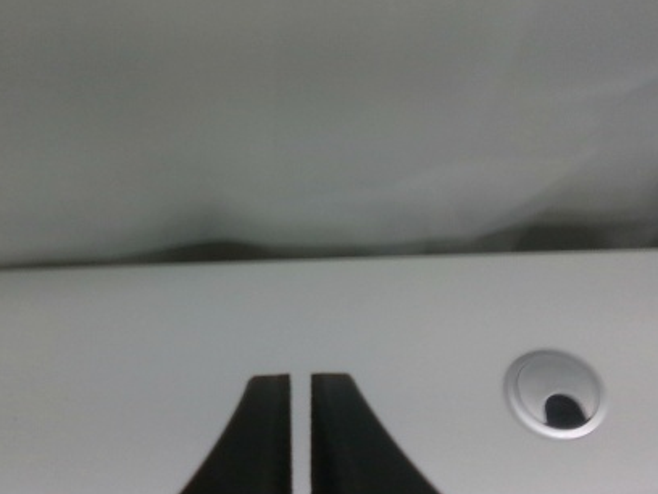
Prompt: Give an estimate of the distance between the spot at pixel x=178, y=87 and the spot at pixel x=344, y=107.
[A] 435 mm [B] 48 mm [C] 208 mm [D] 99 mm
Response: D

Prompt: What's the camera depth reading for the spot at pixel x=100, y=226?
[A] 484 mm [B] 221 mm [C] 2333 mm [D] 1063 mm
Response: A

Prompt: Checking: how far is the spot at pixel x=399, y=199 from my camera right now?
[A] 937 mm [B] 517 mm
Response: B

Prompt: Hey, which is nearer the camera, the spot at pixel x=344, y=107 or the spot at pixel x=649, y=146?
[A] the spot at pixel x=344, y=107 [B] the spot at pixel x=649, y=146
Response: A

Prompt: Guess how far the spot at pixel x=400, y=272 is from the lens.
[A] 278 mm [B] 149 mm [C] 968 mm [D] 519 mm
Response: D

